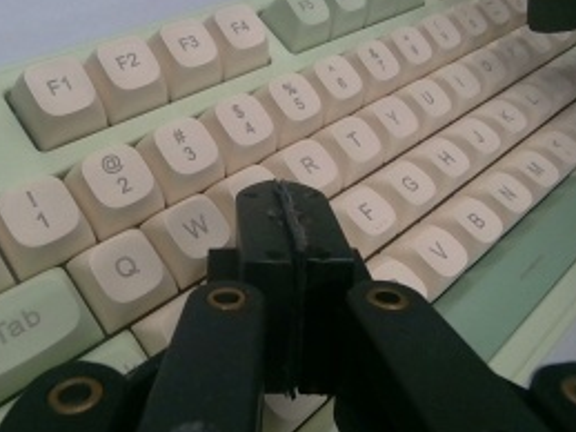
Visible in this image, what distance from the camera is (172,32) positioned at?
12.7 cm

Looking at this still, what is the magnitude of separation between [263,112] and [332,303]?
0.066 metres

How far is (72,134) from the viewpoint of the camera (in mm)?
110

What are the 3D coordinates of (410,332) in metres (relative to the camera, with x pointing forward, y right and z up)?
(0.067, 0.016, -0.016)

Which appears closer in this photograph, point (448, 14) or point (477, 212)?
point (477, 212)

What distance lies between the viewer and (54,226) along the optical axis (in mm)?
94

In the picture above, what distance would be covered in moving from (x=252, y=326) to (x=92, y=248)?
49 mm

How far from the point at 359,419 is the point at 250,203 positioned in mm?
42

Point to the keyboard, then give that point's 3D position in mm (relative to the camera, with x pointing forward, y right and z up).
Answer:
(90, 150), at (112, -48, 16)

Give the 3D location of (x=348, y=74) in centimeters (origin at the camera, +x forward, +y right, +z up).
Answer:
(14.9, 1.8, 4.3)

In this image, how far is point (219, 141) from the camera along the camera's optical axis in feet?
0.402

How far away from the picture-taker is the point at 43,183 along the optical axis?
0.096 m

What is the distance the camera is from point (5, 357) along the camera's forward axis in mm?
80

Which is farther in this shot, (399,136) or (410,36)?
(410,36)

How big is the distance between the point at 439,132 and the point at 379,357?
115 millimetres

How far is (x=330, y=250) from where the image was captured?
3.19 inches

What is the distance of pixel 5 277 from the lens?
89 mm

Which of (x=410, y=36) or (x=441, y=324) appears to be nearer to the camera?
(x=441, y=324)
